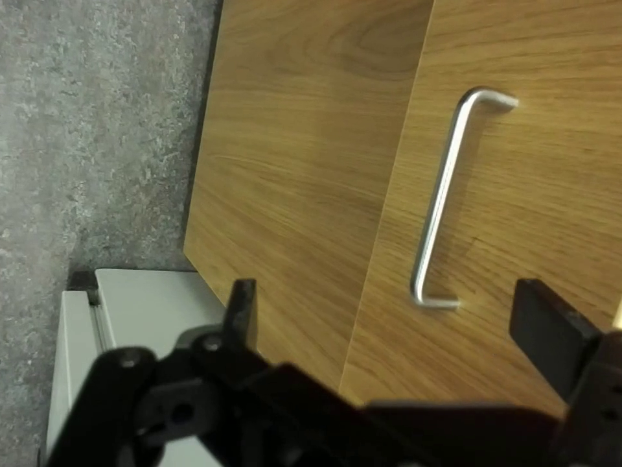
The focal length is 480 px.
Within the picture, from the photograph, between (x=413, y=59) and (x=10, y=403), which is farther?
(x=10, y=403)

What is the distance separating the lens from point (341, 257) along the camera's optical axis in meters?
0.407

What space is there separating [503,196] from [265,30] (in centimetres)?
46.2

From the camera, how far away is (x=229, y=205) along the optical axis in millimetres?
664

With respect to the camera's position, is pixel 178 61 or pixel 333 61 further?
pixel 178 61

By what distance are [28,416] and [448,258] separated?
1008 millimetres

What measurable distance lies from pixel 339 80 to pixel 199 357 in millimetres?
363

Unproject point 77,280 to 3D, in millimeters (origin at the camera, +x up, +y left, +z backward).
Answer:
(-92, 456, -906)

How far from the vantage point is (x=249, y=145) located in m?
0.616

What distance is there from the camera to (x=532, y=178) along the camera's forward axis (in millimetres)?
218

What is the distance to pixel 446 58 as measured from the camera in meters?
0.272

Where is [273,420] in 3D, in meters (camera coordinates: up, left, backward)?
(-0.034, 0.007, -0.086)

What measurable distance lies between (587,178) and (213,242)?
582 millimetres

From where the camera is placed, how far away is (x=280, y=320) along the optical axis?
0.500 meters

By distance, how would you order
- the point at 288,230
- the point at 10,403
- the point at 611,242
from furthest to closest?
the point at 10,403 > the point at 288,230 > the point at 611,242

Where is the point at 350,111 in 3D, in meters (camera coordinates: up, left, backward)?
(0.105, -0.033, -0.409)

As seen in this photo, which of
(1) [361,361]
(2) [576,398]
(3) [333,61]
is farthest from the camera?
(3) [333,61]

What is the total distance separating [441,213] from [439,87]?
8.8 cm

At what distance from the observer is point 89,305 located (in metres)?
0.766

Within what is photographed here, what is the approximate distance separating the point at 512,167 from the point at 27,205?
2.813 ft

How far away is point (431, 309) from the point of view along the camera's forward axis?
265mm

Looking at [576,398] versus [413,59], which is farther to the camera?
[413,59]

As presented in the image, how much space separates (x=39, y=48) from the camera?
0.778 meters
